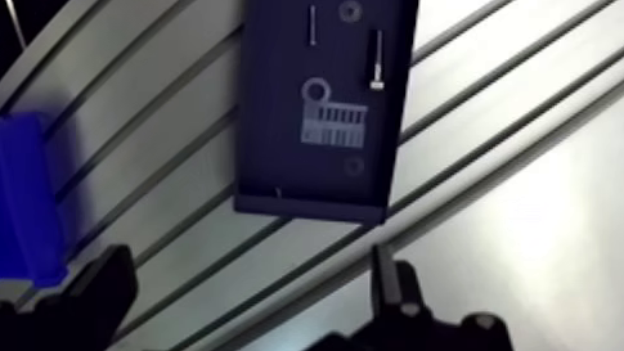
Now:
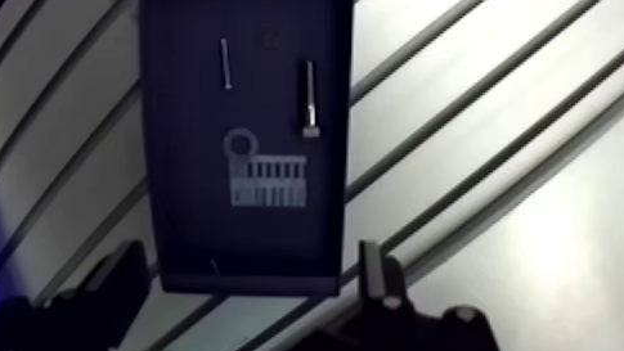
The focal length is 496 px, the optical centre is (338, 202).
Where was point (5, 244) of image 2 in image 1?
[80, 167]
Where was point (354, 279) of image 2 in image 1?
[393, 217]
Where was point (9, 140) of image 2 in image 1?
[101, 73]
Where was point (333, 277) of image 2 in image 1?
[382, 208]
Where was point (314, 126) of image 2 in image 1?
[379, 81]
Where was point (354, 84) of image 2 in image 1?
[414, 50]
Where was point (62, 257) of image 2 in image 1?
[135, 182]
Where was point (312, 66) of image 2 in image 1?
[381, 34]
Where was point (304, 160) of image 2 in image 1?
[365, 109]
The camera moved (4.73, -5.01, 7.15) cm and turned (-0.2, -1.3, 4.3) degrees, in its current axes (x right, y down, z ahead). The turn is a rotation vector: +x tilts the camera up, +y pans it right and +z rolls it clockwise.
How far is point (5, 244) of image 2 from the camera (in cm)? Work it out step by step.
In image 1: (80, 167)
Lens distortion: too large to triangulate
Depth by eye ~ 34.3 cm
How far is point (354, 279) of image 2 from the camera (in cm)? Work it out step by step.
In image 1: (393, 217)
Lens distortion: small
Corrected for the turn = (393, 217) rotated by (0.2, 1.3, -4.3) degrees = (405, 211)
Shift in y = 211 - 279 = -68 px
Pixels from centre = 211 - 202 = 9 px
Depth = (focal length * move down - pixels from centre * move ahead) / shift = (496 * (-5.01) - 9 * 7.15) / (-68) = (-2484.96 - 64.35) / (-68) = -2549.31 / (-68) = 37.5 cm
